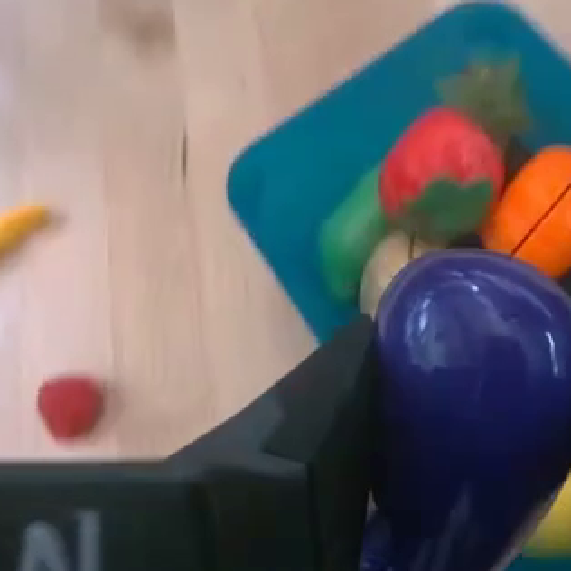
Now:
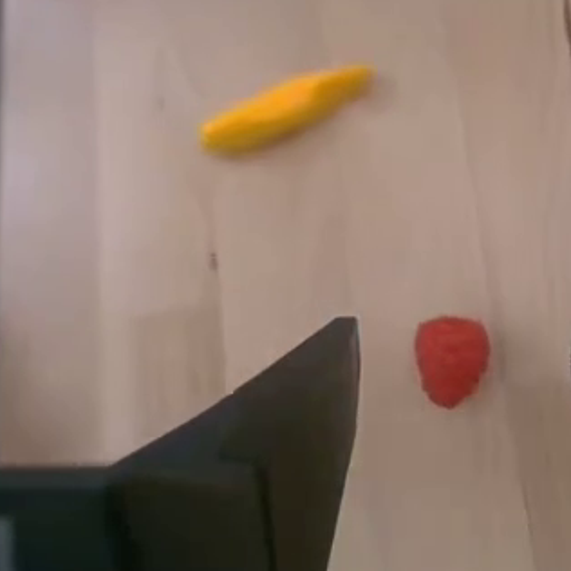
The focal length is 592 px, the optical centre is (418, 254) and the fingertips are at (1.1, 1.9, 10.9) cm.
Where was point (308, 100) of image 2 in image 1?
out of view
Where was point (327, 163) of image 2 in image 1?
[17, 277]
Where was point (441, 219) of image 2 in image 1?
[87, 312]
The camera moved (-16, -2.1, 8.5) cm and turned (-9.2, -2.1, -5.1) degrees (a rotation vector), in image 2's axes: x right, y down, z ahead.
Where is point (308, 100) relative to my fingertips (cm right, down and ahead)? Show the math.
In image 1: out of view, so can't triangulate
Depth by eye ~ 21.4 cm
Right of the camera = (x - centre x) * depth / focal length = (308 - 418) * 21.4 / 592 = -4.0 cm
Down from the camera = (y - centre y) * depth / focal length = (100 - 254) * 21.4 / 592 = -5.6 cm
Offset = (right, down, depth) - fingertips = (-4.0, -5.6, 21.4) - (1.1, 1.9, 10.9) = (-5.1, -7.5, 10.5) cm
Would the fingertips close on that exact spot? no
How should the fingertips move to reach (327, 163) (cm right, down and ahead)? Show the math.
In image 1: (17, 277)
Lens distortion: small
Without the rotation = (17, 277) rotated by (9.2, 2.1, 5.1) degrees = (47, 148)
Disparity in x = 47 - 327 = -280 px
Pixels from centre = 47 - 418 = -371 px
Depth = (focal length * move right - pixels from centre * move ahead) / disparity = (592 * (-16) - (-371) * 8.5) / (-280) = (-9472 - (-3153.5)) / (-280) = -6318.5 / (-280) = 22.6 cm
Right of the camera = (x - centre x) * depth / focal length = (327 - 418) * 22.6 / 592 = -3.5 cm
Down from the camera = (y - centre y) * depth / focal length = (163 - 254) * 22.6 / 592 = -3.5 cm
Offset = (right, down, depth) - fingertips = (-3.5, -3.5, 22.6) - (1.1, 1.9, 10.9) = (-4.6, -5.4, 11.7) cm
Would the fingertips close on that exact spot? no
